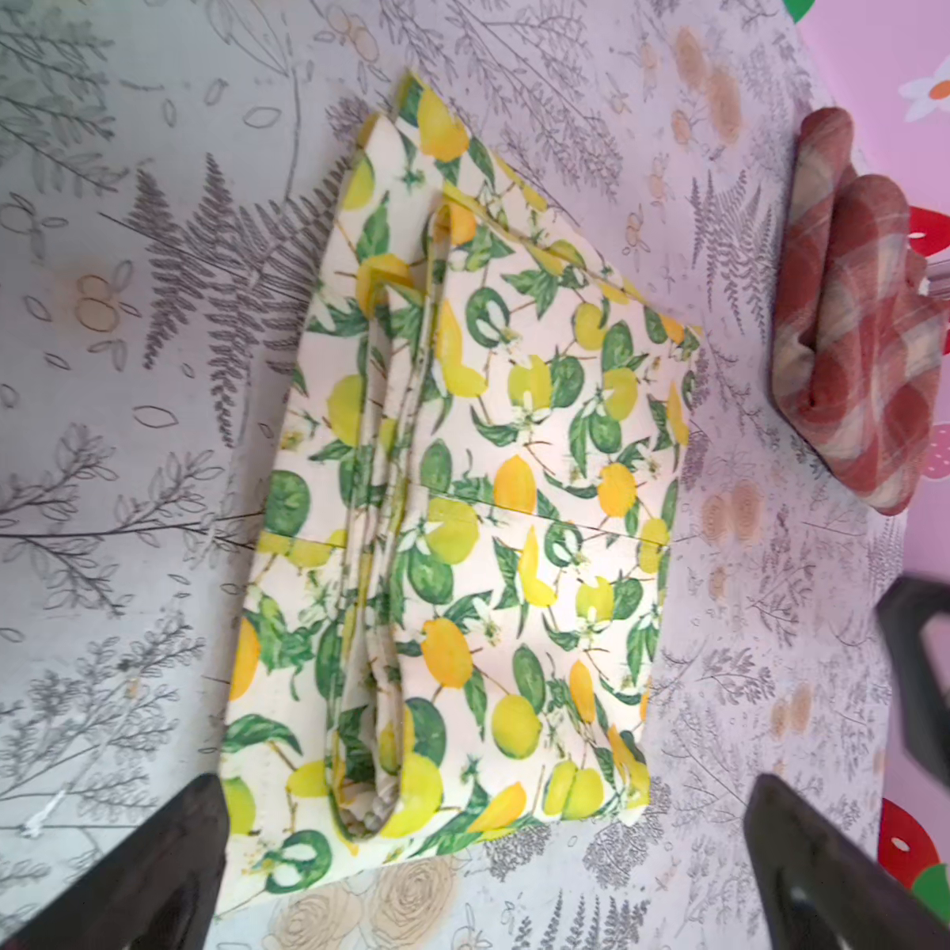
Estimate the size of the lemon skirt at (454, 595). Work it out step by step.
Actual size ~ 24.0 cm
Edge pixels: (426, 855), (503, 163)
Size in pixels = sqrt((503 - 426)**2 + (855 - 163)**2) = 696 px
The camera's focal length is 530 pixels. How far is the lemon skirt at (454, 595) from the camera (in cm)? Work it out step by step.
Depth = focal length * actual size / size in pixels = 530 * 24.0 / 696 = 18.3 cm
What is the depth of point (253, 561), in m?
0.158
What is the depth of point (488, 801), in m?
0.175
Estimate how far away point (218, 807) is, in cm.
8.9
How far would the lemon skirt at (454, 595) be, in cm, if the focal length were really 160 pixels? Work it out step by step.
Depth = focal length * actual size / size in pixels = 160 * 24.0 / 696 = 5.5 cm
